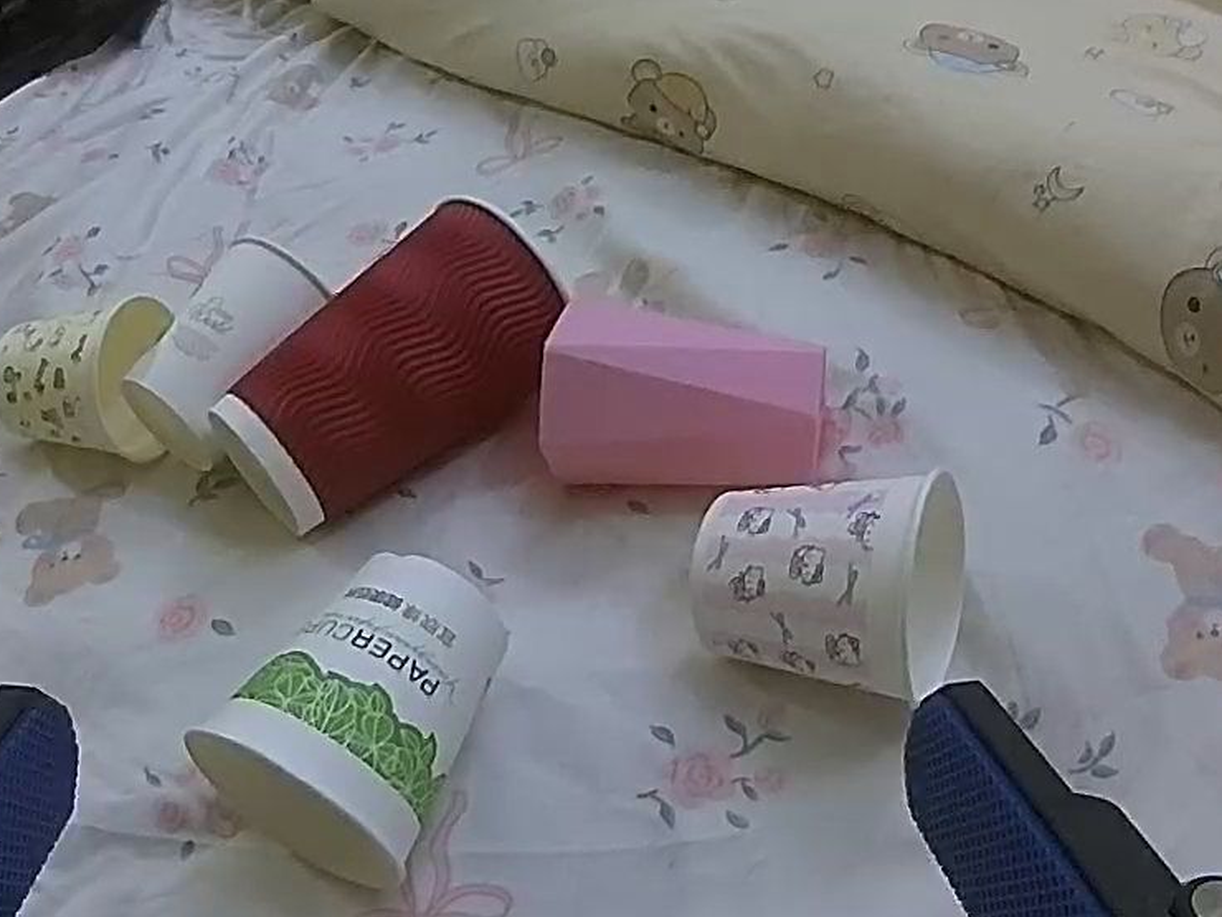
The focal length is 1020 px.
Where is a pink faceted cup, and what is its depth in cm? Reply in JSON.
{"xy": [681, 390], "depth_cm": 33.9}
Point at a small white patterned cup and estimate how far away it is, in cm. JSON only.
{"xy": [838, 580], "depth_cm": 26.5}
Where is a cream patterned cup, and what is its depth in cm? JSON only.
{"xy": [70, 382], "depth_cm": 39.2}
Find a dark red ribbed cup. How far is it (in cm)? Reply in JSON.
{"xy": [392, 365], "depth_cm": 36.5}
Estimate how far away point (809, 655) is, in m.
0.275
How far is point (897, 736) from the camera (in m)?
0.280
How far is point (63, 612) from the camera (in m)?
0.365
